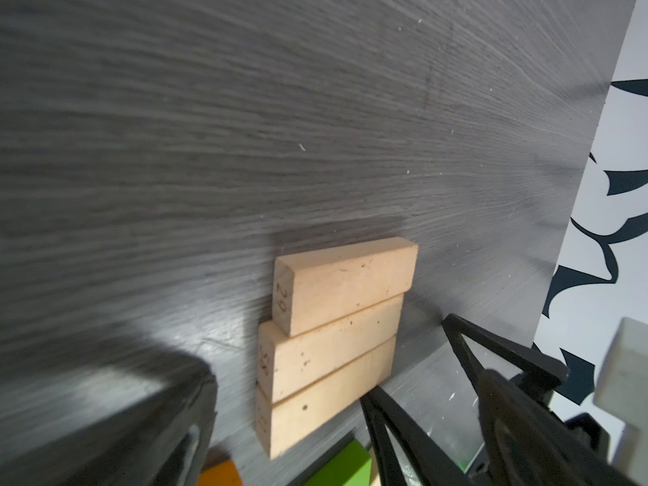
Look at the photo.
Of pixel x=507, y=259 and pixel x=304, y=246, which is a longer way from the camera? Answer in a sentence.
In terms of distance to the camera, between pixel x=507, y=259 and pixel x=304, y=246 the larger belongs to pixel x=507, y=259.
Of pixel x=363, y=215 and pixel x=480, y=412, which is a longer way from the camera? Answer in a sentence.
In terms of distance to the camera, between pixel x=363, y=215 and pixel x=480, y=412 the larger belongs to pixel x=363, y=215.
Of pixel x=267, y=94 and pixel x=333, y=338, which is a longer way from the camera? Answer in a sentence.
In terms of distance to the camera, between pixel x=267, y=94 and pixel x=333, y=338 the larger belongs to pixel x=333, y=338.
How far is it from pixel x=304, y=246 over to pixel x=223, y=401? Answer in a sentence.
The direct distance between pixel x=304, y=246 and pixel x=223, y=401 works out to 63 mm.
how far away is pixel x=223, y=401 from the camera in this shot
Answer in a sentence.
From where the picture was taken, pixel x=223, y=401 is about 108 mm away.
